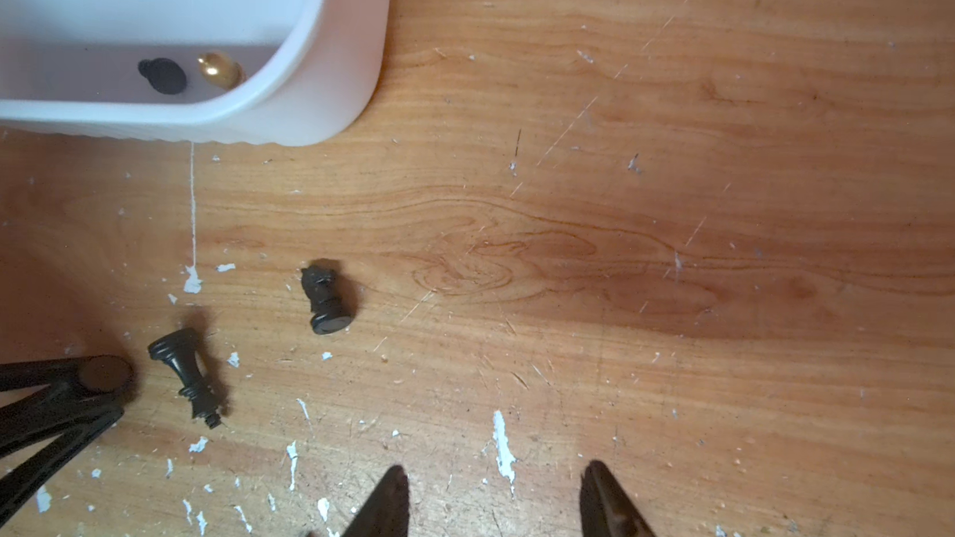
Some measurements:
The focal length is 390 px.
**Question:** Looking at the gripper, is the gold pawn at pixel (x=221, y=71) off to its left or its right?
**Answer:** left

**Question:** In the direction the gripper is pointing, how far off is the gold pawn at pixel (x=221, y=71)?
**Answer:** 11.0 cm

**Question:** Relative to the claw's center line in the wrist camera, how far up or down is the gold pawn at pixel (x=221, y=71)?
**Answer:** up by 8.2 cm

